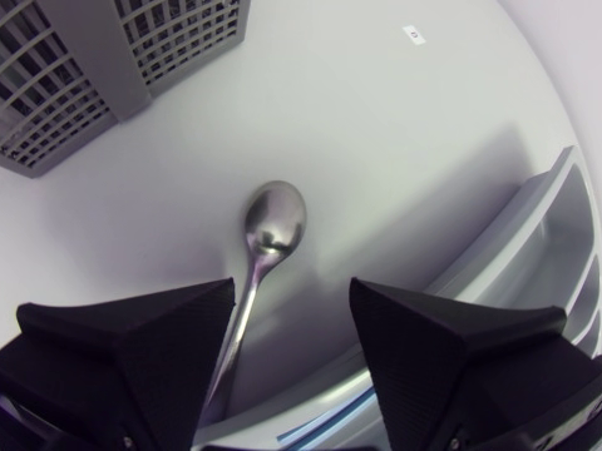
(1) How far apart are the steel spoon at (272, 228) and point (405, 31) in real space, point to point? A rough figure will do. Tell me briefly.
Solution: 179 mm or so.
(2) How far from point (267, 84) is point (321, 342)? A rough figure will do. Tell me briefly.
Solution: Close to 138 mm.
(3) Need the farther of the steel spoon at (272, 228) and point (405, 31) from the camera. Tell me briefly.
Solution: Probably point (405, 31).
